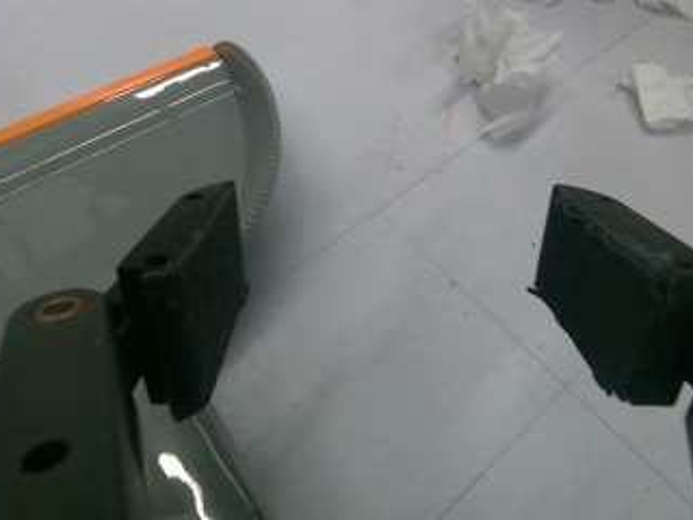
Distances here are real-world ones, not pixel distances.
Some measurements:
A straight line from the spot at column 83, row 144 to the spot at column 230, row 410 would be 0.14 m long.
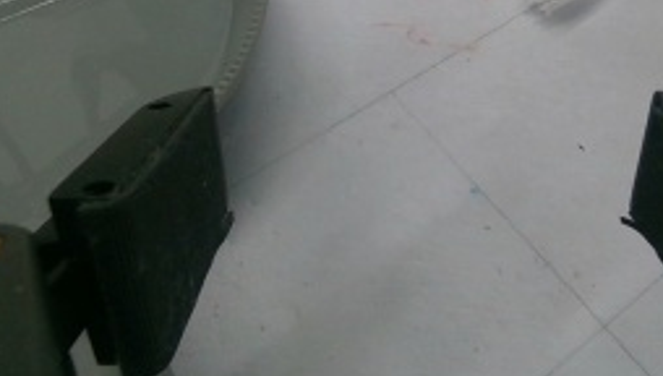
A straight line from the spot at column 343, row 278 to the spot at column 494, row 325 would be 0.04 m long.
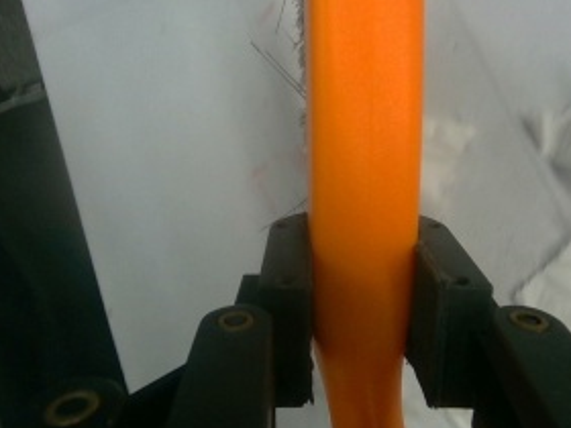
A straight line from the spot at column 21, row 323 to the spot at column 521, row 384 would be 0.30 m long.
